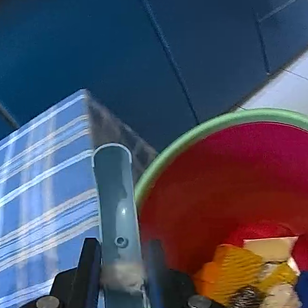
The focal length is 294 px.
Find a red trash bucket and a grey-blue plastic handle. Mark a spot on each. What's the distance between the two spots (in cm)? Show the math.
Red trash bucket: at (258, 161), depth ≈ 32.2 cm
Grey-blue plastic handle: at (118, 219), depth ≈ 12.5 cm
Difference in the image plane ≈ 16.6 cm
Depth difference = 32.2 − 12.5 = 19.7 cm
Straight-line distance = √(difference in the image plane² + depth difference²) = √(16.6² + 19.7²) = 25.8 cm
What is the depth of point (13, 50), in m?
0.622
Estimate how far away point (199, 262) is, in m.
0.419
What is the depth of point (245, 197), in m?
0.380
